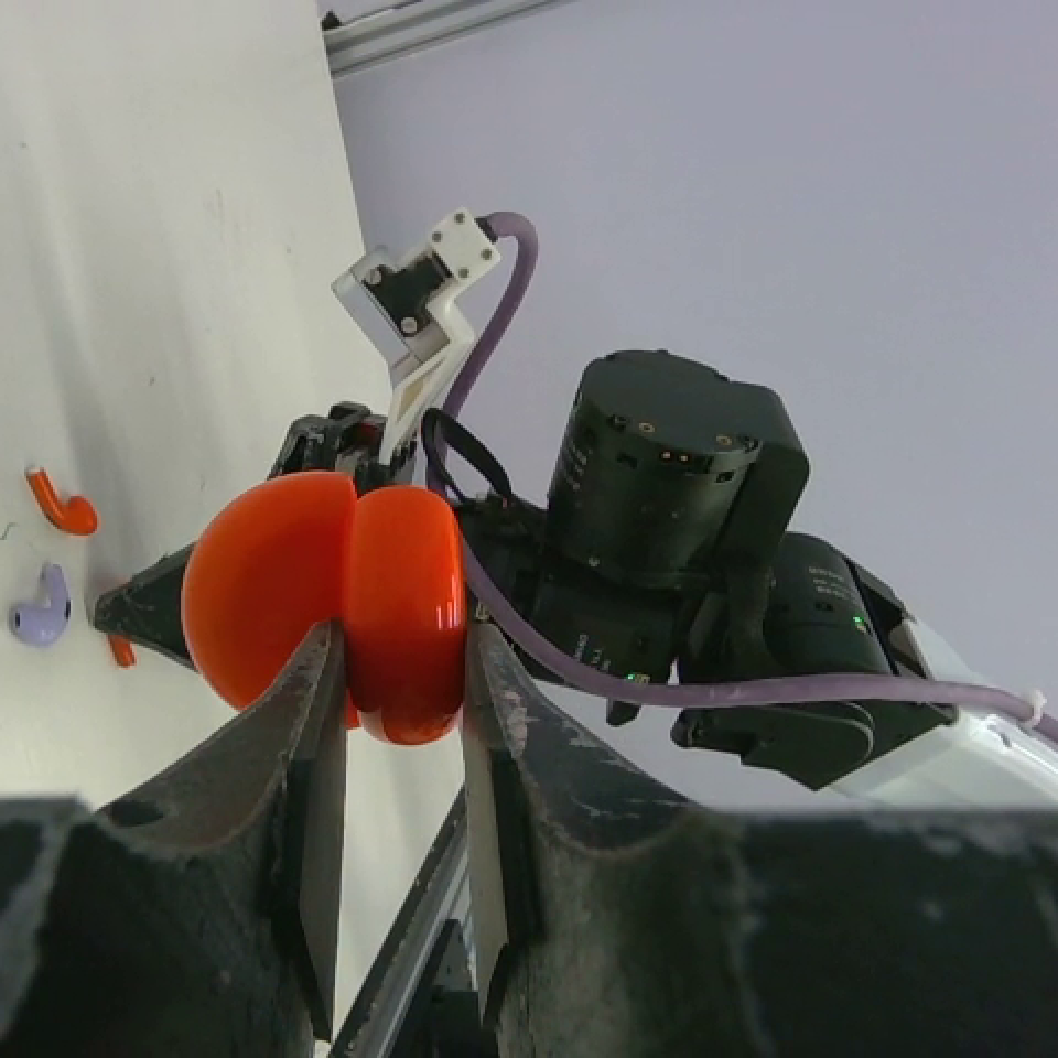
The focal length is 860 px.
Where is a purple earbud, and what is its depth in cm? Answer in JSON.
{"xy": [36, 622], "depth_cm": 29.0}
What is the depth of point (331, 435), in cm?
28.1
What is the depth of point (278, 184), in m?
0.589
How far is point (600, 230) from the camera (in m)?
0.767
